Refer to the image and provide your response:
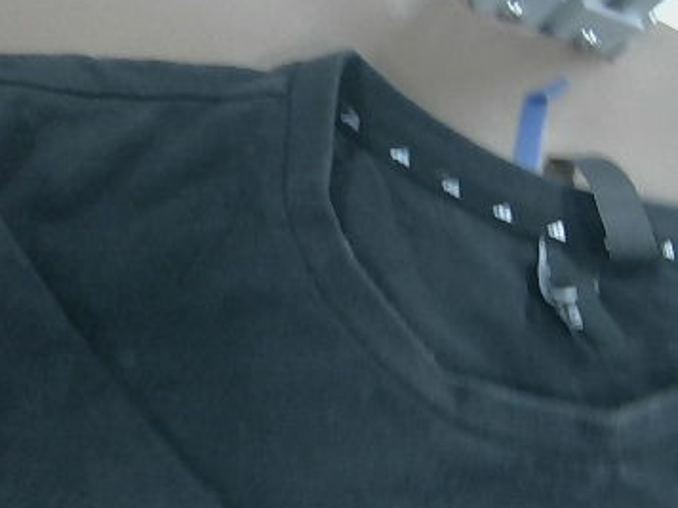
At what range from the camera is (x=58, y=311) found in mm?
246

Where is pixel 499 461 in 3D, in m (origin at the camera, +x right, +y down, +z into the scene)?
(0.050, 0.065, 0.280)

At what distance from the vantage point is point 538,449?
285 millimetres

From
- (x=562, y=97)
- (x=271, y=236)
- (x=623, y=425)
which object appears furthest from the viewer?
(x=562, y=97)

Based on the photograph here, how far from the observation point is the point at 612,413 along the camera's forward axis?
299mm

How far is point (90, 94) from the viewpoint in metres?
0.27

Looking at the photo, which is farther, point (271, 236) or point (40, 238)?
point (271, 236)

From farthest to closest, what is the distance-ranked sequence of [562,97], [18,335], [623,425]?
[562,97] > [623,425] > [18,335]

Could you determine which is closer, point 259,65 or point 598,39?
point 259,65

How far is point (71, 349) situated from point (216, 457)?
5.1 cm

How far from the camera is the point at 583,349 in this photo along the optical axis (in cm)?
30.1

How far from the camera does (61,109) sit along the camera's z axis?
26.5 centimetres

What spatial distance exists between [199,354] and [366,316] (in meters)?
0.06

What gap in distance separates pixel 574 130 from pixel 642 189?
0.111ft

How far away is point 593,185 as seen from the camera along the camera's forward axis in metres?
0.32

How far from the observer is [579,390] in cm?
29.6

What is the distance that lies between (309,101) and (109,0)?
73 millimetres

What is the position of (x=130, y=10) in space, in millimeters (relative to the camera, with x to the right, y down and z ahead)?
(-68, -80, 286)

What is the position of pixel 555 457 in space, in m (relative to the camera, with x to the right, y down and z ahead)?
(0.069, 0.065, 0.287)

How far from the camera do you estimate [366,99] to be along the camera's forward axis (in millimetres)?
302

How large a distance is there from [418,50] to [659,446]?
15.9 centimetres

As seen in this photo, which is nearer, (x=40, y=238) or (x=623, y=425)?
(x=40, y=238)

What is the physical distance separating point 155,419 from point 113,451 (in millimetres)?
15
